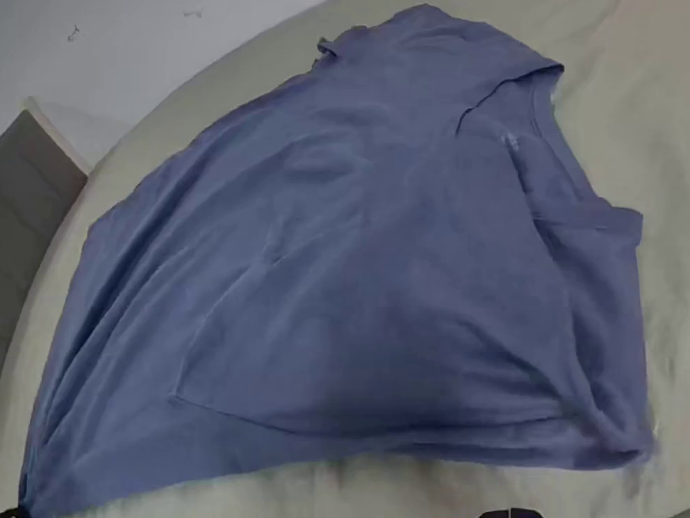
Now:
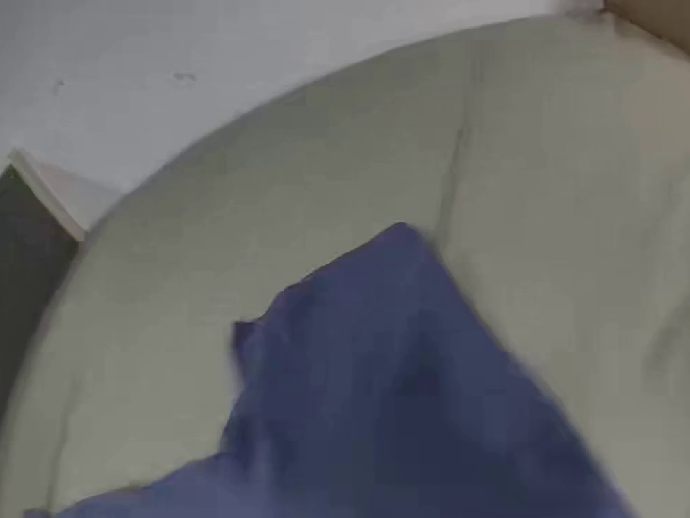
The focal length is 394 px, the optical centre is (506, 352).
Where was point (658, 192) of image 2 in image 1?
[554, 3]
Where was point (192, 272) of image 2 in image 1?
[236, 97]
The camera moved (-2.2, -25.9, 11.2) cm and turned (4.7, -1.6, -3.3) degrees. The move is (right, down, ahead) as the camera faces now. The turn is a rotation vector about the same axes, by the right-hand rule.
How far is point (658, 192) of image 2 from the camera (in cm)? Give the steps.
Same point in image 1: (554, 3)
Lens distortion: too large to triangulate
Depth ≈ 26.1 cm
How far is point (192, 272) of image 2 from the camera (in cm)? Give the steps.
Same point in image 1: (236, 97)
Lens distortion: too large to triangulate
Depth ≈ 31.4 cm
